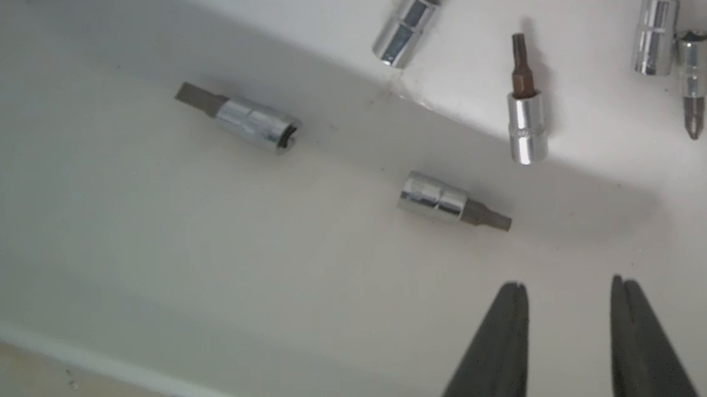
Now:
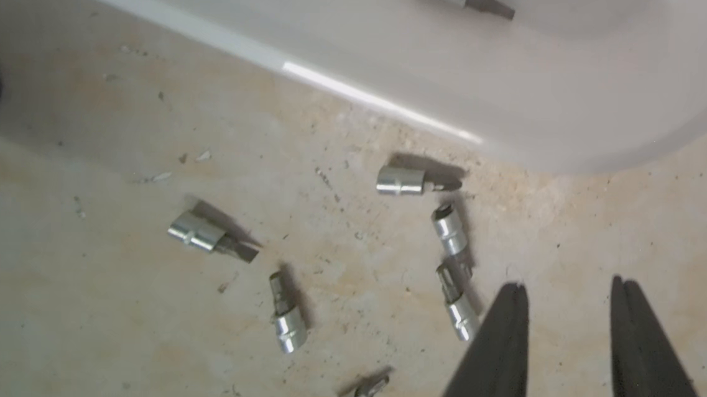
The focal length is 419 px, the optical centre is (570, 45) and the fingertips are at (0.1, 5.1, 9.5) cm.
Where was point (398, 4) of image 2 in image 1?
[386, 220]
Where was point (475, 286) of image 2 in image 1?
out of view
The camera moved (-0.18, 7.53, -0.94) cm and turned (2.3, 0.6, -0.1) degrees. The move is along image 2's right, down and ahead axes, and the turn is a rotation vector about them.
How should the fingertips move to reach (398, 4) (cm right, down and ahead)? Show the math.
In image 1: (386, 220)
Lens distortion: small
With the camera's turn undone = (386, 220) rotated by (-2.3, -0.6, 0.1) degrees = (377, 241)
Parallax in y = 241 - 4 = 237 px
Pixels from centre = 241 - 45 = 196 px
Depth = (focal length × move down - pixels from centre × move ahead) / parallax = (419 × 7.53 - 196 × (-0.94)) / 237 = (3155.07 - (-184.24)) / 237 = 3339.31 / 237 = 14.1 cm
Right of the camera = (x - centre x) × depth / focal length = (398 - 570) × 14.1 / 419 = -5.8 cm
Down from the camera = (y - centre y) × depth / focal length = (4 - 45) × 14.1 / 419 = -1.4 cm
Offset = (right, down, depth) - fingertips = (-5.8, -1.4, 14.1) - (0.1, 5.1, 9.5) = (-5.9, -6.5, 4.6) cm
Is that point where the fingertips would close? no
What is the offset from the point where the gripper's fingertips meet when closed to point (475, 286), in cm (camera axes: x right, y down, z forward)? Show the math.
In image 1: out of view, so can't triangulate
Depth by eye ≈ 19.1 cm
Right of the camera ≈ -4.3 cm
Down from the camera ≈ 10.3 cm
Offset = (right, down, depth) - fingertips = (-4.3, 10.3, 19.1) - (0.1, 5.1, 9.5) = (-4.4, 5.2, 9.6) cm
Is that point where the fingertips would close? no
